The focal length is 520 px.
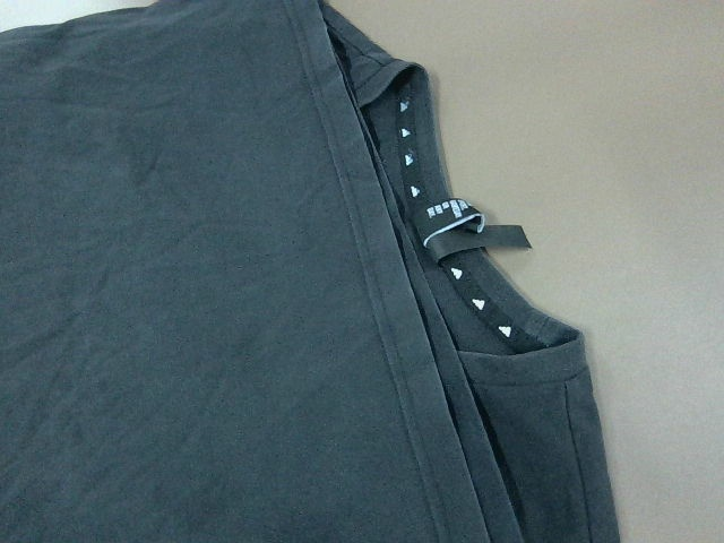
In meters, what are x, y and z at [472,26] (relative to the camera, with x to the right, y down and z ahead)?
(0.071, -0.160, 0.342)

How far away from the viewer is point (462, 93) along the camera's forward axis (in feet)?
1.063

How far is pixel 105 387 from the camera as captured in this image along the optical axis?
0.275 metres

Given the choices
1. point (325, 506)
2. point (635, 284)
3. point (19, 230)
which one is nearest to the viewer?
point (325, 506)

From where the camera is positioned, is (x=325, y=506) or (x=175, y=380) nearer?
(x=325, y=506)

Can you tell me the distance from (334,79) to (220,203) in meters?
0.104

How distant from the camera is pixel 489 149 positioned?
306 mm

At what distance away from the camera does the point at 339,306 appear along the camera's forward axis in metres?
0.274

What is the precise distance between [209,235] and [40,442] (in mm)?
138

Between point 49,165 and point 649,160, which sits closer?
point 649,160

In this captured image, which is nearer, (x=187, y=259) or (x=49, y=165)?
(x=187, y=259)

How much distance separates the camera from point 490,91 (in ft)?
1.054

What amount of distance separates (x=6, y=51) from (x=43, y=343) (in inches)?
9.20

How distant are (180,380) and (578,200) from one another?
233 mm

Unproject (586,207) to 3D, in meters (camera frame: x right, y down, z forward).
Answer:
(0.121, -0.034, 0.283)

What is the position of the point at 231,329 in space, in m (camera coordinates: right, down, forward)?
(-0.070, 0.032, 0.278)

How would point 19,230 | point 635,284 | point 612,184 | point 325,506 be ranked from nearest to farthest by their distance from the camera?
point 325,506
point 635,284
point 612,184
point 19,230

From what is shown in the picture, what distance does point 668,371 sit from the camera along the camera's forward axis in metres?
0.245

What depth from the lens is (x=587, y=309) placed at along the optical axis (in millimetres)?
263

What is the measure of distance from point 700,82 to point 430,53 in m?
0.159

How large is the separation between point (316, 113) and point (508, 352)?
7.14 inches

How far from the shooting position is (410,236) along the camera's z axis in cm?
29.0

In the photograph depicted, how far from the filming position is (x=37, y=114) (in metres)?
0.350
